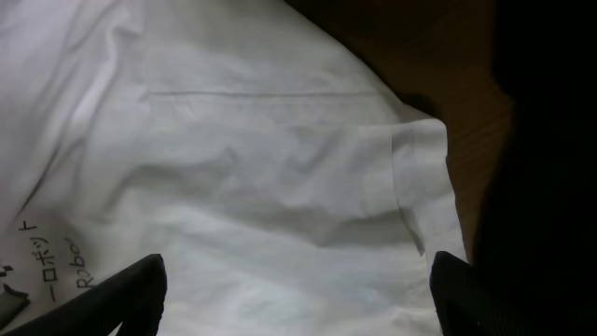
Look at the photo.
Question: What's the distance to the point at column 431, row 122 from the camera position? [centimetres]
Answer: roughly 18.9 centimetres

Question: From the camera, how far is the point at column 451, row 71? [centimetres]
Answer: roughly 18.1 centimetres

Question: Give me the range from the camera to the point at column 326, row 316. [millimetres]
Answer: roughly 235 millimetres

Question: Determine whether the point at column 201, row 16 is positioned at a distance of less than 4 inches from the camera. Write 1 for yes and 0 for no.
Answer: 0

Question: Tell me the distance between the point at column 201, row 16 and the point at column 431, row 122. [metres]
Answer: roughly 0.159 metres

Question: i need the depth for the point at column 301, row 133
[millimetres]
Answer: roughly 201 millimetres

